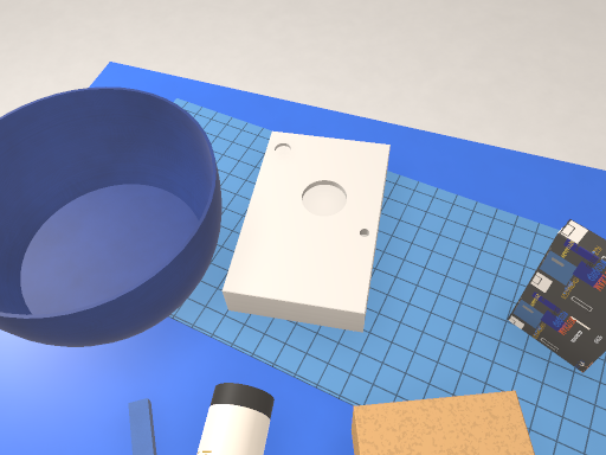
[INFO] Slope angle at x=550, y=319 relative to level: 90°
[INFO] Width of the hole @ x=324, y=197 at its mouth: 40 millimetres
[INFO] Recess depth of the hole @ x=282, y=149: 4 millimetres
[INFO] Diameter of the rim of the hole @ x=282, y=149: 15 millimetres
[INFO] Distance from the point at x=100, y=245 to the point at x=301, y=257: 190 millimetres
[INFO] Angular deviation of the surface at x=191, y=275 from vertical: 8°
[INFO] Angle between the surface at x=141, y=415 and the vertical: 90°
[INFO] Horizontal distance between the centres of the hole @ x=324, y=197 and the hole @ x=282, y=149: 69 millimetres
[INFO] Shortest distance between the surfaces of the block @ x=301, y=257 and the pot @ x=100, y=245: 15 millimetres
